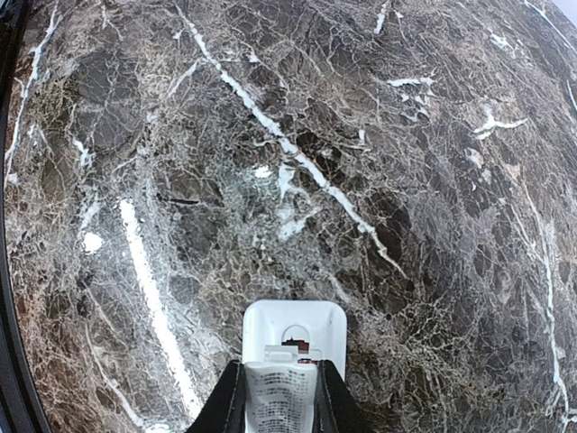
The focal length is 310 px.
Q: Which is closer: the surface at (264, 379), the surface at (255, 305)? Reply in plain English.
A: Pretty sure it's the surface at (264, 379).
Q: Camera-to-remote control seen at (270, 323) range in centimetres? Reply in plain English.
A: The camera is 13.3 cm from the remote control seen at (270, 323).
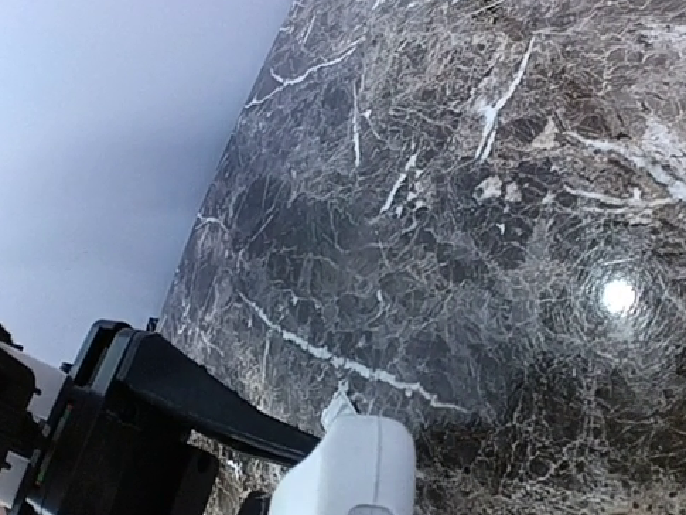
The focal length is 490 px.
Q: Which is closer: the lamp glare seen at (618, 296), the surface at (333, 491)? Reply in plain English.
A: Pretty sure it's the surface at (333, 491).
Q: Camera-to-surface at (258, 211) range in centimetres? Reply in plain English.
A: The camera is 44.8 cm from the surface at (258, 211).
